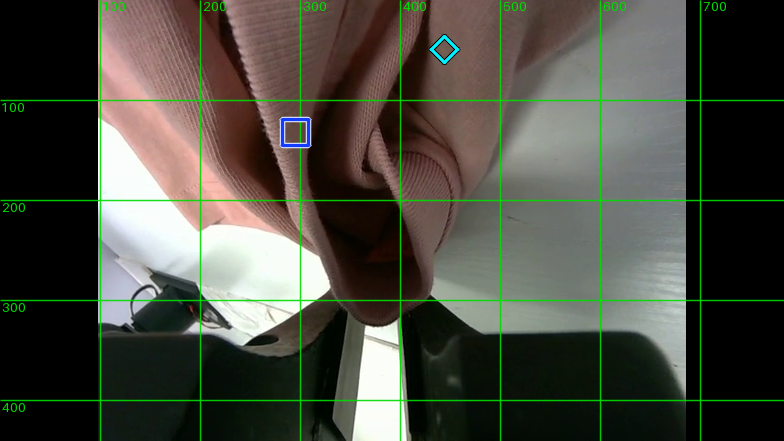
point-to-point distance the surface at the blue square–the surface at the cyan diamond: 32mm
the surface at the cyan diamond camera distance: 68mm
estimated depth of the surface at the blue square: 61mm
